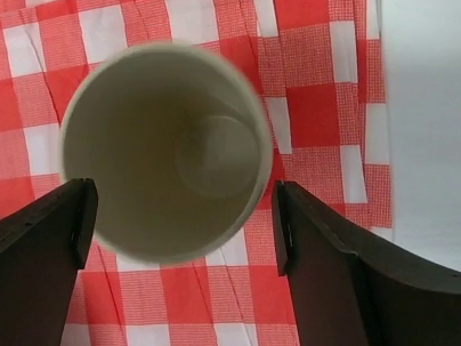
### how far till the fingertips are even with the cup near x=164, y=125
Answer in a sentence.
Looking down the gripper's axis, the fingertips are behind the cup near x=164, y=125 by 6.9cm.

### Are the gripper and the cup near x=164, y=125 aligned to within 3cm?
No

